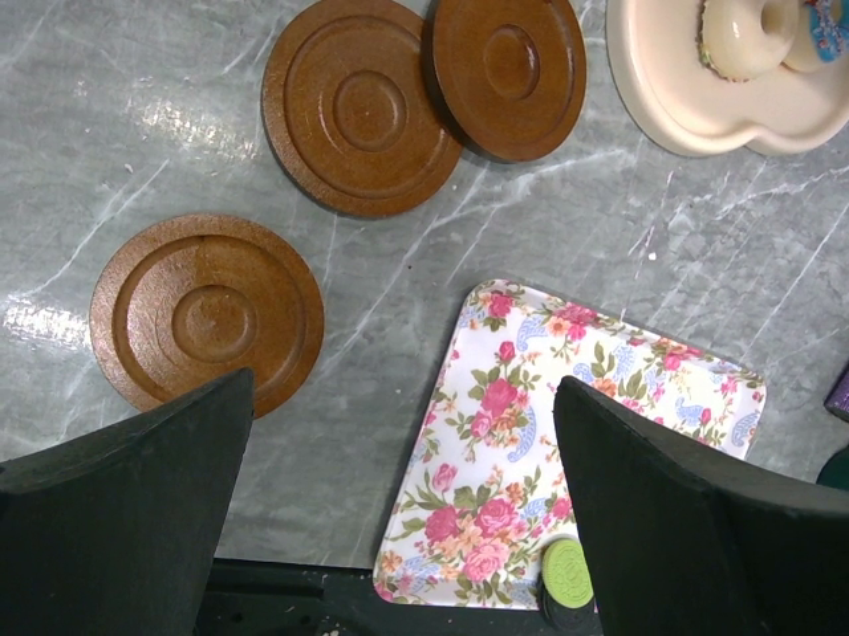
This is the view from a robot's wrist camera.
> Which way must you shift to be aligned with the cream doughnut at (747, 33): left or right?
right
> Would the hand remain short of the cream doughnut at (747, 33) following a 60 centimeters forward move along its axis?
nope
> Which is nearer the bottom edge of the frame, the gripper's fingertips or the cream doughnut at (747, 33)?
the gripper's fingertips
